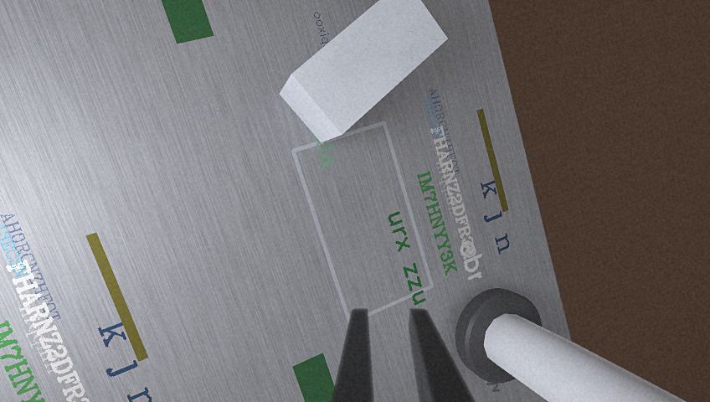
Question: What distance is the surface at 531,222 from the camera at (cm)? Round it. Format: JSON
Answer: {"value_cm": 42}

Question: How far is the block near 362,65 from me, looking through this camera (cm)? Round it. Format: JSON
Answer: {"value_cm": 29}

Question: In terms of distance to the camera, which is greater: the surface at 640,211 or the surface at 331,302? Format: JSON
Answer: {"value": "surface at 640,211"}

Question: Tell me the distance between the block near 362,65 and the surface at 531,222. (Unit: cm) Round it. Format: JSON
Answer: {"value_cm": 25}

